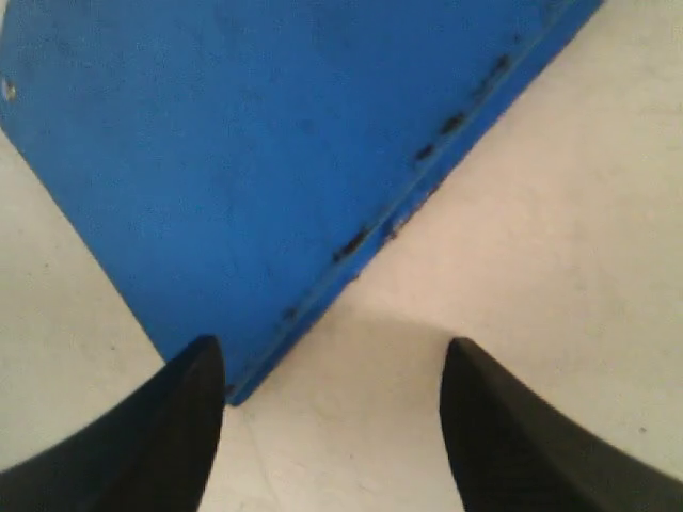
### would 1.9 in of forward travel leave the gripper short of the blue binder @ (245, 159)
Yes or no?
No

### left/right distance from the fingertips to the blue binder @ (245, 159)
Left 0.9 in

